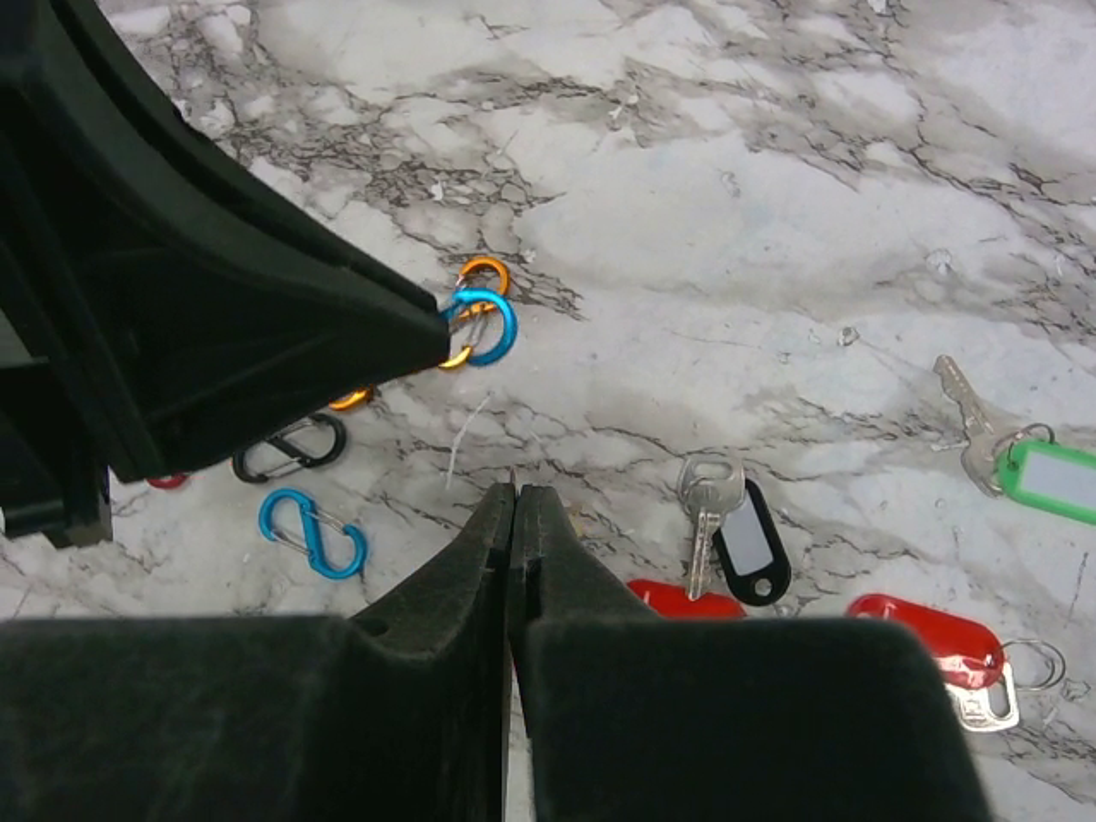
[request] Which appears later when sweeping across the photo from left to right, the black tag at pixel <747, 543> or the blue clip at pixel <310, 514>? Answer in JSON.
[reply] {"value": "the black tag"}
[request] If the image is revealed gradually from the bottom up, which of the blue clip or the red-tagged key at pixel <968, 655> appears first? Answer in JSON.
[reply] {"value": "the red-tagged key"}
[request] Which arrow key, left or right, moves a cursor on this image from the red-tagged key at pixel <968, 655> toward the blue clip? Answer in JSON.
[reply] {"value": "left"}
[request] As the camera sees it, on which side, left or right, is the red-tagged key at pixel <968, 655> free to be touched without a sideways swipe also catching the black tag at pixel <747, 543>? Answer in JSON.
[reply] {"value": "right"}
